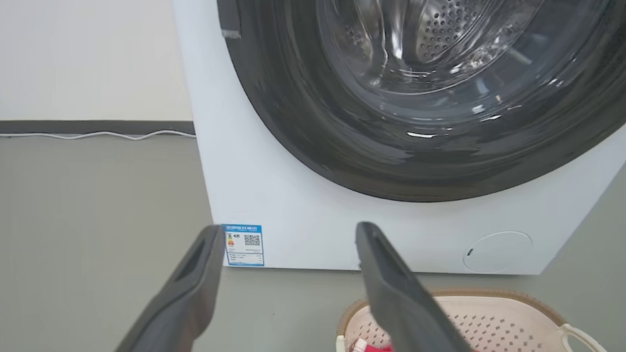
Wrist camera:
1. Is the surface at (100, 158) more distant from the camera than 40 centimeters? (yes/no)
yes
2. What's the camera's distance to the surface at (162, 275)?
53.0 centimeters
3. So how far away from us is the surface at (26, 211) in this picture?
59.9 centimeters
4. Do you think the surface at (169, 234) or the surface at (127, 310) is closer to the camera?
the surface at (127, 310)
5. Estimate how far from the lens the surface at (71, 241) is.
55.7 centimeters
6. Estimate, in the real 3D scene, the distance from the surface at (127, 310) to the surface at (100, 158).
43.1 centimeters
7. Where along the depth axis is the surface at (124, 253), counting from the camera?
55.5 centimeters
